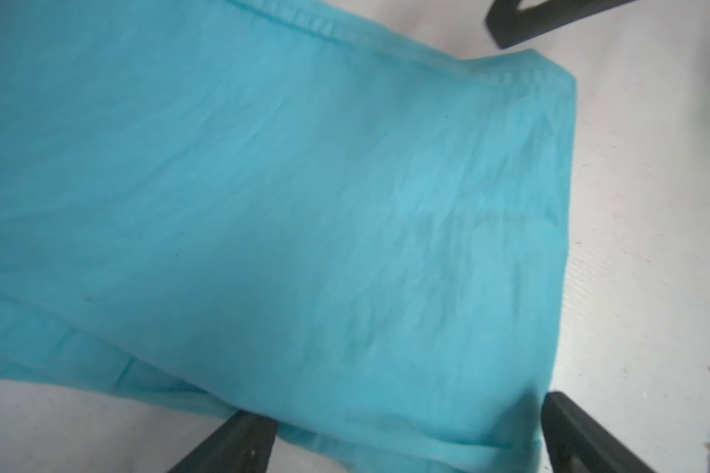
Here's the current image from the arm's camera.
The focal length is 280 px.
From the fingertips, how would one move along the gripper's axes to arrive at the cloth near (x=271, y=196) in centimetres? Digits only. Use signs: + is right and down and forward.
(-4.8, -5.0, 4.6)
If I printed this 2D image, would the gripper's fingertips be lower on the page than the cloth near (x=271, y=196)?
yes
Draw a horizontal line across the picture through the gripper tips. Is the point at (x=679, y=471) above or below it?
below
